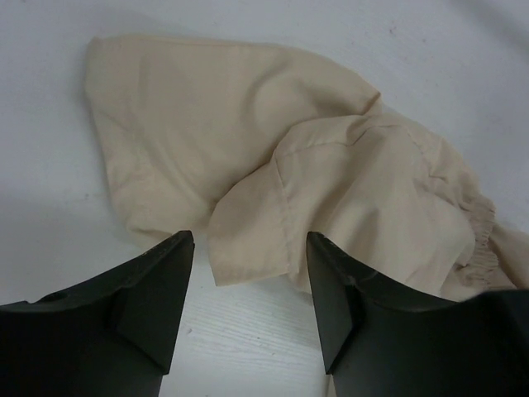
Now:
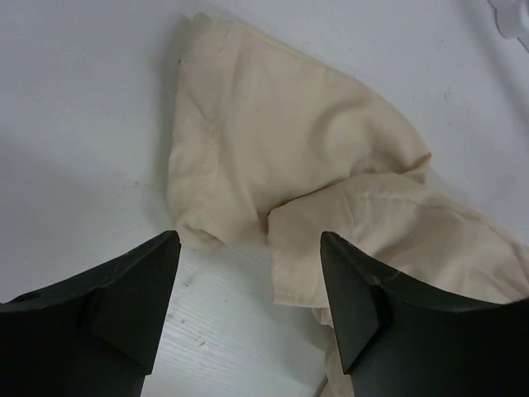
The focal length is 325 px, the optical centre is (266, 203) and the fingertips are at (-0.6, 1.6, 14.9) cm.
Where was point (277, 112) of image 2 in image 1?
[200, 102]
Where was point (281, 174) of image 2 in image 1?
[219, 159]
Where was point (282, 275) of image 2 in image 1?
[222, 258]
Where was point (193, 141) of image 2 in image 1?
[123, 153]
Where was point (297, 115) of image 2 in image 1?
[221, 99]
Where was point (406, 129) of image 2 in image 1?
[344, 75]
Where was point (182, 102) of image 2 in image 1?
[100, 122]
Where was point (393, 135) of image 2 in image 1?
[330, 85]
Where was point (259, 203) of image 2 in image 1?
[210, 191]
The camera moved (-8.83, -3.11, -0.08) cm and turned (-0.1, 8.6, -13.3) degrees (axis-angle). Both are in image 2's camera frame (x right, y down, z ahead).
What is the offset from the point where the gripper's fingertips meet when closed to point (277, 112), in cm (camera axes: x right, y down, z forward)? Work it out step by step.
Same point in image 1: (200, 102)
Lens distortion: small
Without the rotation = (200, 102) rotated by (0.1, -8.6, 13.3) degrees = (174, 79)
Parallax in x = 174 - 277 = -103 px
Pixels from centre = 174 - 266 = -92 px
Depth = (focal length · move right - pixels from centre · move ahead) / parallax = (325 · (-8.83) - (-92) · (-0.08)) / (-103) = (-2869.75 - 7.36) / (-103) = -2877.11 / (-103) = 27.9 cm
Right of the camera = (x - centre x) · depth / focal length = (277 - 266) · 27.9 / 325 = 0.9 cm
Down from the camera = (y - centre y) · depth / focal length = (112 - 203) · 27.9 / 325 = -7.8 cm
Offset = (right, down, depth) - fingertips = (0.9, -7.8, 27.9) - (-0.6, 1.6, 14.9) = (1.5, -9.4, 13.0) cm
Between the fingers? no
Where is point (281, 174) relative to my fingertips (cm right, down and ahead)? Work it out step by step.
Same point in image 1: (219, 159)
Lens distortion: small
Without the rotation = (219, 159) rotated by (0.1, -8.6, 13.3) degrees = (180, 141)
Parallax in x = 180 - 281 = -101 px
Pixels from centre = 180 - 266 = -86 px
Depth = (focal length · move right - pixels from centre · move ahead) / parallax = (325 · (-8.83) - (-86) · (-0.08)) / (-101) = (-2869.75 - 6.88) / (-101) = -2876.63 / (-101) = 28.5 cm
Right of the camera = (x - centre x) · depth / focal length = (281 - 266) · 28.5 / 325 = 1.3 cm
Down from the camera = (y - centre y) · depth / focal length = (174 - 203) · 28.5 / 325 = -2.5 cm
Offset = (right, down, depth) - fingertips = (1.3, -2.5, 28.5) - (-0.6, 1.6, 14.9) = (1.9, -4.1, 13.6) cm
Between the fingers? no
